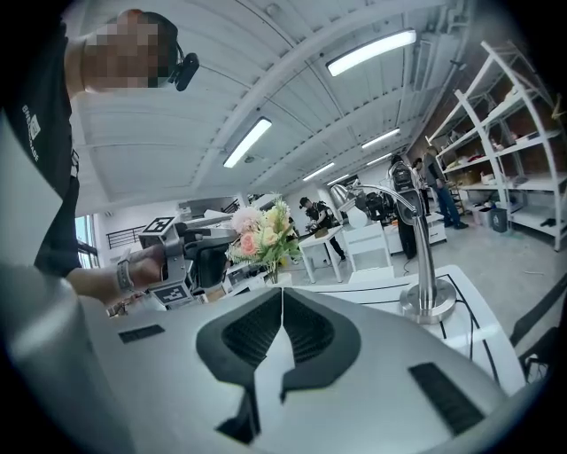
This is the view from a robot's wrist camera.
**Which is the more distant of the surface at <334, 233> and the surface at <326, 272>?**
the surface at <326, 272>

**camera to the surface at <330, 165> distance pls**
3.92 m

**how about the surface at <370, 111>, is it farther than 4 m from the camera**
no

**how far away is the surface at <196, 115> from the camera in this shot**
1.32 m

